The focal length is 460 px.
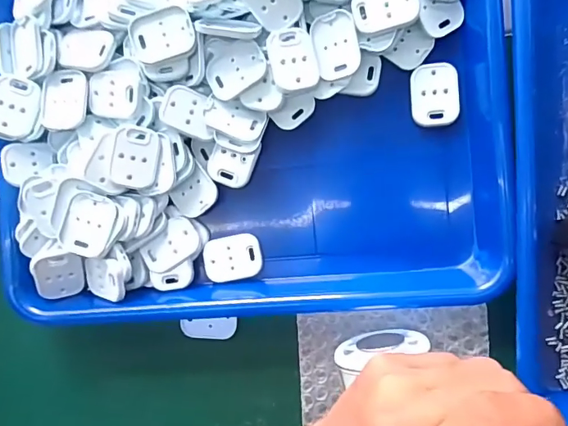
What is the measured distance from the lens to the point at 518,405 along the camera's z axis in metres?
0.17

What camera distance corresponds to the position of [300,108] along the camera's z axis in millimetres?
304

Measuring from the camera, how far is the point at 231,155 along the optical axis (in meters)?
0.31

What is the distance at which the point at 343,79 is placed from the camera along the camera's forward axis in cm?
29.8

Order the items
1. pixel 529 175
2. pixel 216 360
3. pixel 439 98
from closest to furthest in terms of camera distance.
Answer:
pixel 529 175
pixel 439 98
pixel 216 360

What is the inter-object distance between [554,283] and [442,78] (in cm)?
14.9

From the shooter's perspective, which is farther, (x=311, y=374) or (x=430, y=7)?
(x=311, y=374)

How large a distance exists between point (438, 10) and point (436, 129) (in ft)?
0.24

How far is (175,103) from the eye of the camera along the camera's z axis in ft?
0.99

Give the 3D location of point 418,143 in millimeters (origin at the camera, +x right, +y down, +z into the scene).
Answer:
(90, -46, 307)

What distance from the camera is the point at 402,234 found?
12.74 inches

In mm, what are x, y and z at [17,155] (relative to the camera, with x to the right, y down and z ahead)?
(-177, -39, 315)

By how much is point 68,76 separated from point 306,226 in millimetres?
186

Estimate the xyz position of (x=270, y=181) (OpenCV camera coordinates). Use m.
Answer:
(-0.009, -0.021, 0.315)

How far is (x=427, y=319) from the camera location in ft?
0.99

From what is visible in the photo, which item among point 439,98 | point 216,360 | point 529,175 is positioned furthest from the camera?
point 216,360

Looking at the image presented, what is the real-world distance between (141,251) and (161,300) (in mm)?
37

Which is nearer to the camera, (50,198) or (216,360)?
(50,198)

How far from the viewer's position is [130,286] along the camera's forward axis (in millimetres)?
316

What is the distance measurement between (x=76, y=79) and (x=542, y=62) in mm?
296

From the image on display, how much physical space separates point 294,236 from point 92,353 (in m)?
0.19

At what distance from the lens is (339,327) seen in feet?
1.03

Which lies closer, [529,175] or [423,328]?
[529,175]
